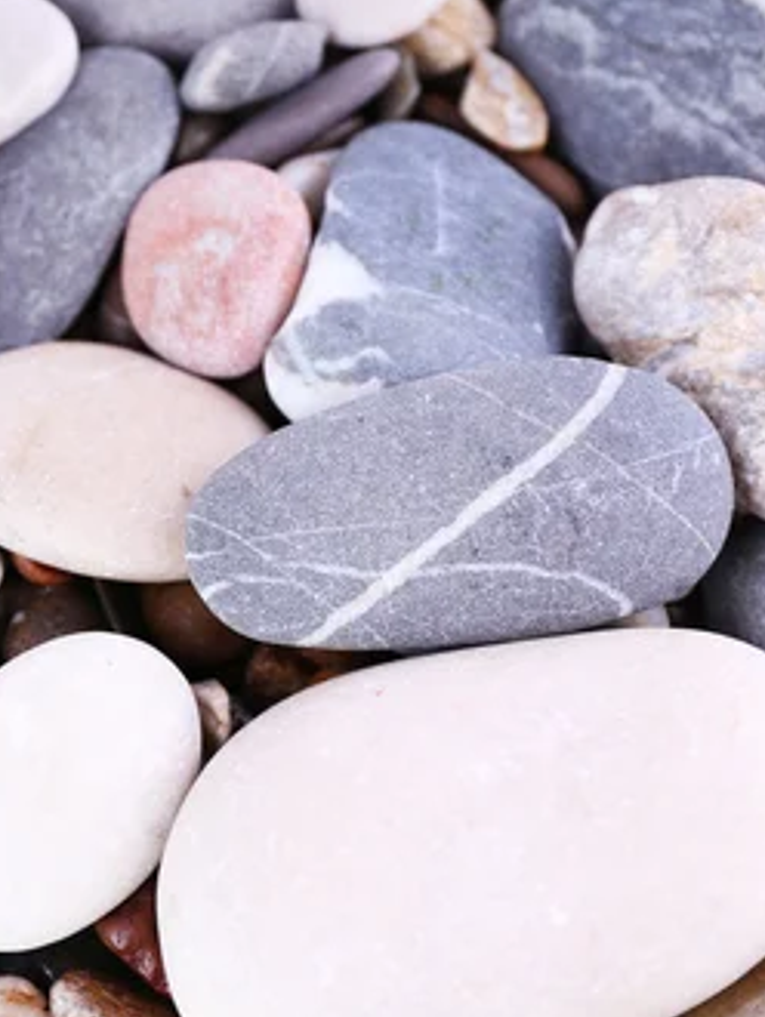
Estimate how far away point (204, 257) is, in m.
0.435
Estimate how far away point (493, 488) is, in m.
0.411
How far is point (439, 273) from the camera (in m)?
0.432
